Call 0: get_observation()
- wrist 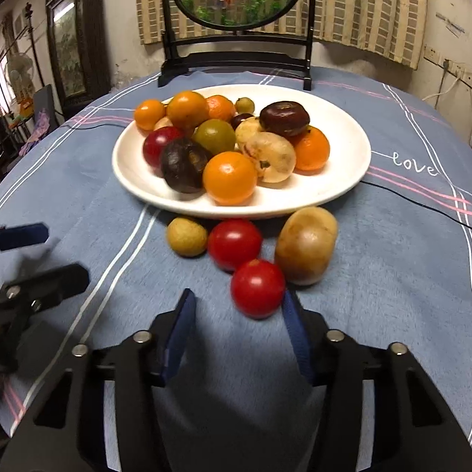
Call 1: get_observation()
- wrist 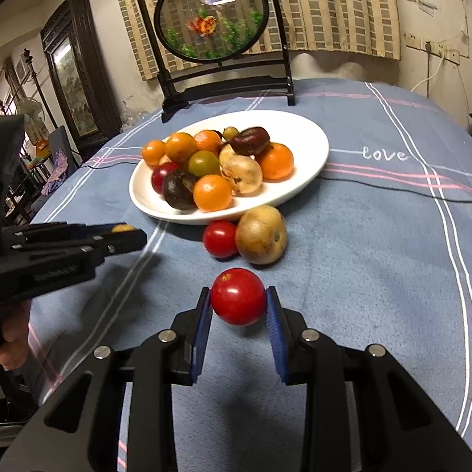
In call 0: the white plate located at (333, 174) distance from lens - 18 cm
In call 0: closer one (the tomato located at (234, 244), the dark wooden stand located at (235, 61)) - The tomato
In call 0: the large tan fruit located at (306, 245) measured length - 4 cm
